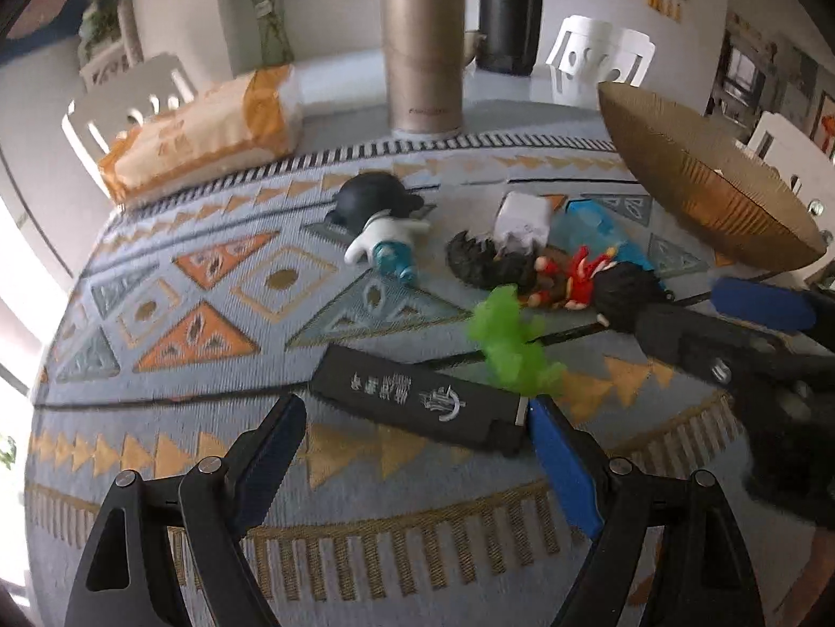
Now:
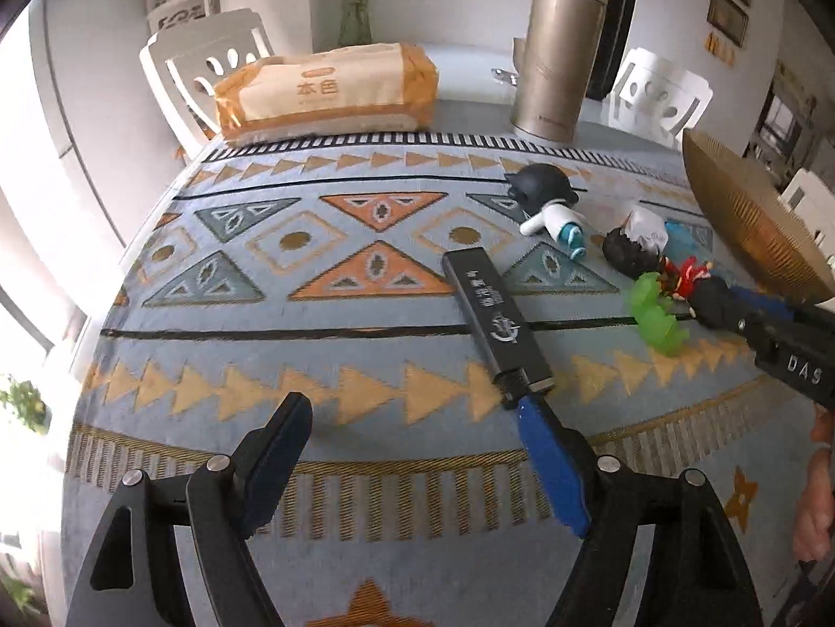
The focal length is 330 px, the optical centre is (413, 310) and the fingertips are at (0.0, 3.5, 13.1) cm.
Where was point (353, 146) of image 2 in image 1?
[217, 192]
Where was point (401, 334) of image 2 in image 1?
[201, 402]
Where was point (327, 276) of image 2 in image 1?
[160, 345]
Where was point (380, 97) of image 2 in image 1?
[230, 138]
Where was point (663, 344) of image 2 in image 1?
[519, 384]
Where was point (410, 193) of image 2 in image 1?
[245, 239]
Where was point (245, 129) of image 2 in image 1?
[130, 196]
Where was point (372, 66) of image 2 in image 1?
[219, 108]
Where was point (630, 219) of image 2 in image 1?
[499, 211]
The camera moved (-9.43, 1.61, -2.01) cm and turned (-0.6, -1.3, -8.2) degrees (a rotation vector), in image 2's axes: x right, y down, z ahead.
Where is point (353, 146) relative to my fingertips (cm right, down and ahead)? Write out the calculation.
Same point in image 1: (217, 192)
Lens distortion: too large to triangulate
Depth ≈ 25.3 cm
Right of the camera ≈ -5.1 cm
Down from the camera ≈ -13.9 cm
Offset = (right, down, depth) − fingertips = (-5.1, -13.9, 25.3) − (0.0, 3.5, 13.1) = (-5.1, -17.4, 12.2) cm
Between the fingers? no
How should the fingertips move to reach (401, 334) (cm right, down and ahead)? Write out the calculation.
Same point in image 1: (201, 402)
Lens distortion: too large to triangulate
Depth ≈ 14.7 cm
Right of the camera = (x − centre x) × depth / focal length = (401 − 413) × 14.7 / 330 = -0.5 cm
Down from the camera = (y − centre y) × depth / focal length = (334 − 310) × 14.7 / 330 = 1.1 cm
Offset = (right, down, depth) − fingertips = (-0.5, 1.1, 14.7) − (0.0, 3.5, 13.1) = (-0.5, -2.4, 1.6) cm
Between the fingers? no
